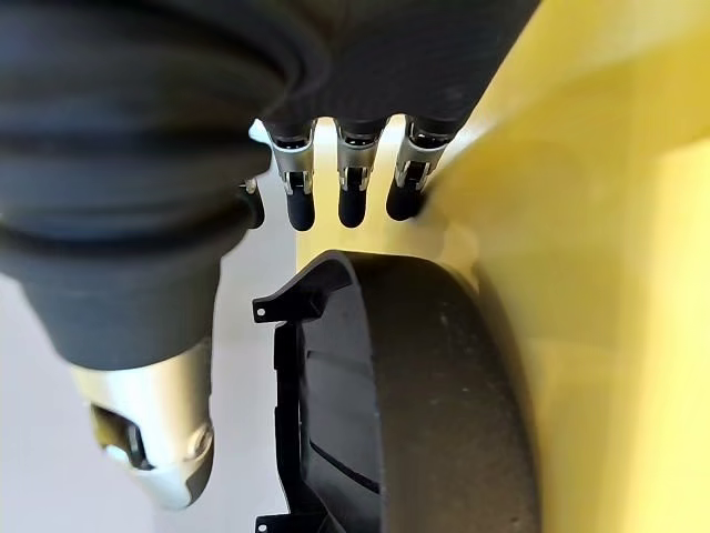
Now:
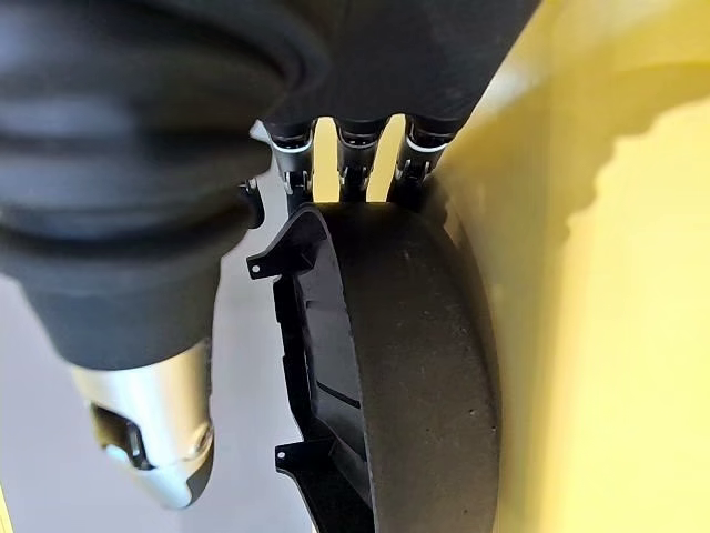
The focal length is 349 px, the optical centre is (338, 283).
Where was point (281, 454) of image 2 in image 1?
[262, 527]
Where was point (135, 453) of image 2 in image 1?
on the gripper
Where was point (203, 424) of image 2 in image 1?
on the gripper
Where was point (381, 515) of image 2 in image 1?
out of view
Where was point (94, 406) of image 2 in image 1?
on the gripper
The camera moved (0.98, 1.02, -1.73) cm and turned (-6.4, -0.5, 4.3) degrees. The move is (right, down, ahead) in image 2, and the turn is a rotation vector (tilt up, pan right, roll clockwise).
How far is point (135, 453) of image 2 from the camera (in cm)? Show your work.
Same point in image 1: it moves with the camera, so can't triangulate
Estimated depth ~ 7.4 cm
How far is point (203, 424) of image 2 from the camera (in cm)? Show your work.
Same point in image 1: it moves with the camera, so can't triangulate
Estimated depth ~ 8.1 cm
